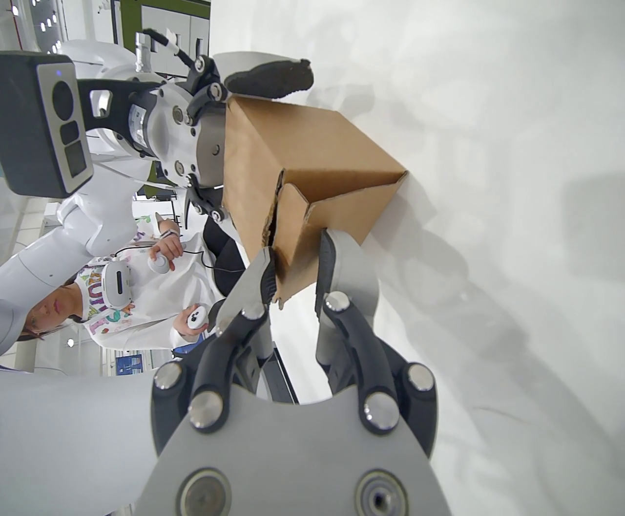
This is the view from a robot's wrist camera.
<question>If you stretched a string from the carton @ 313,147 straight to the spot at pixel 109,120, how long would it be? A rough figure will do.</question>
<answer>Around 0.17 meters</answer>
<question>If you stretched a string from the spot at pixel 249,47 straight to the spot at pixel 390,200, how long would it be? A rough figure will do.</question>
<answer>Around 0.29 meters</answer>
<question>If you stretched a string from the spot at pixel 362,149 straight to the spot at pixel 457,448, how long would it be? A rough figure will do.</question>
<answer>Around 0.19 meters</answer>
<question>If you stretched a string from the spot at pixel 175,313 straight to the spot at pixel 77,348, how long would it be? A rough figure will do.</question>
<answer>Around 4.85 meters</answer>
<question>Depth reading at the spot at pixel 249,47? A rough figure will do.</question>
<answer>Around 0.28 meters</answer>
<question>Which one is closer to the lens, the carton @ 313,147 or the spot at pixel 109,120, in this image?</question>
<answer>The carton @ 313,147</answer>
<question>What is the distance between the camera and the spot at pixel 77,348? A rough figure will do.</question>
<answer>Around 3.75 meters</answer>
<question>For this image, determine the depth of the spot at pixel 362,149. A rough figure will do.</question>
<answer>Around 0.13 meters</answer>
